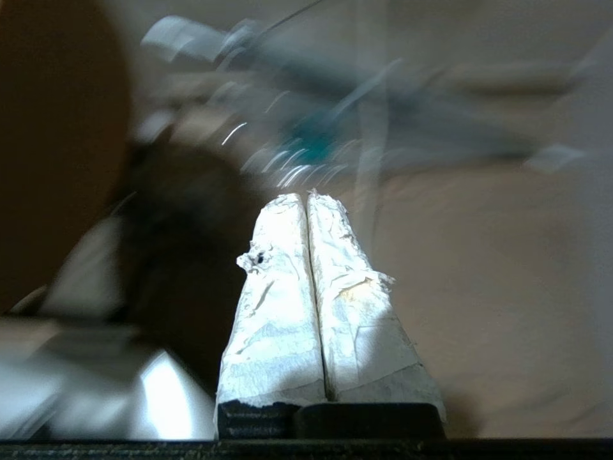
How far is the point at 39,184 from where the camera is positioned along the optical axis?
25.1cm

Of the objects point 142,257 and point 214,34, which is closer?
point 214,34

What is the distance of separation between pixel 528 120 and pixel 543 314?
34.4 cm

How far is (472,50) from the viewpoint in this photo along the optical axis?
68.3 centimetres

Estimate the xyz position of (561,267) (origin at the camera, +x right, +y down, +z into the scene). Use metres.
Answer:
(0.426, 0.063, 0.729)

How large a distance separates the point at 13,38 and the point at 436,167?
0.69m

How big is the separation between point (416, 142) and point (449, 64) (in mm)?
142

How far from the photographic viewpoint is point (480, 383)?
71.5 centimetres

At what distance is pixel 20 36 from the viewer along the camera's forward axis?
0.682 ft

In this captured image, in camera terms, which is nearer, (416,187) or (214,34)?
(214,34)

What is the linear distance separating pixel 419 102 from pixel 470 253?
0.28m

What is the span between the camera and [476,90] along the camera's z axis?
2.524 feet

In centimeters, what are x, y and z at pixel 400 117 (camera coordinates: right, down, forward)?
(15.3, -18.6, 69.7)

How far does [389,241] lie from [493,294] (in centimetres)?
19.5

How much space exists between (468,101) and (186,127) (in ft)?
1.71

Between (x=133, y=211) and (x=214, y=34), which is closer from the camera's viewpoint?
(x=214, y=34)

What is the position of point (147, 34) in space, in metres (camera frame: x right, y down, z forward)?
(-0.257, -0.315, 0.639)

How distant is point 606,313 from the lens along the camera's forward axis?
656 mm

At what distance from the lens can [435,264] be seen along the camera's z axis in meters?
0.75

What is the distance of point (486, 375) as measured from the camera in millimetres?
716

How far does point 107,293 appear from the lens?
75.8cm
